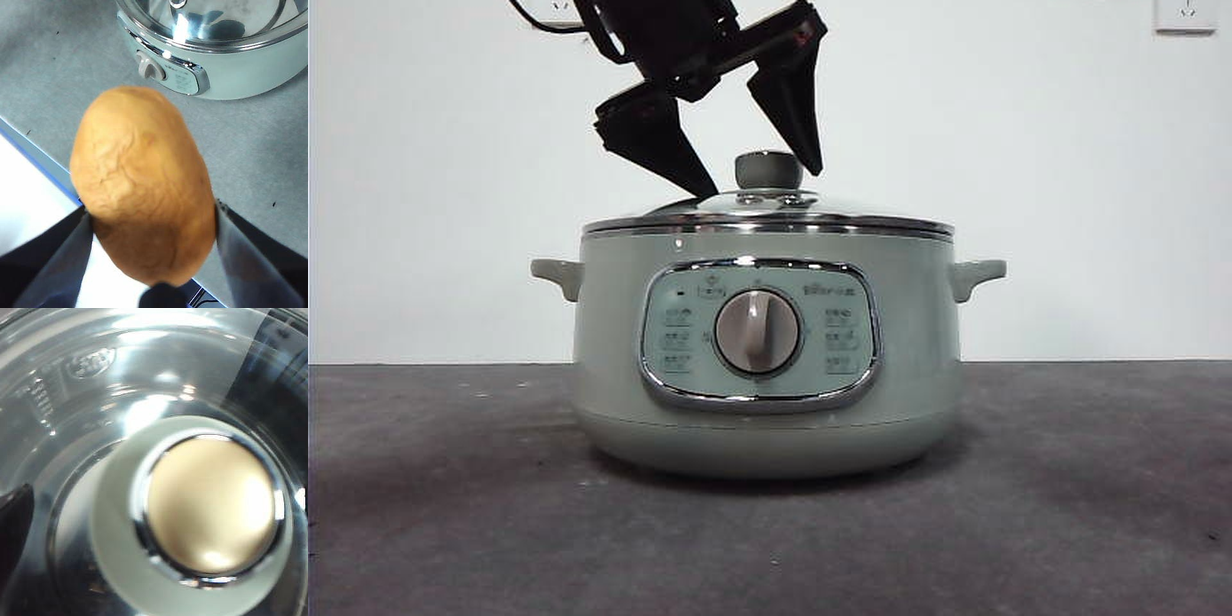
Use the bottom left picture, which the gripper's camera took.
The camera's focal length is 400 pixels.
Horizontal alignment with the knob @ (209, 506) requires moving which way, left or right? right
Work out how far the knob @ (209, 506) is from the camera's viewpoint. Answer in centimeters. 11.6 cm
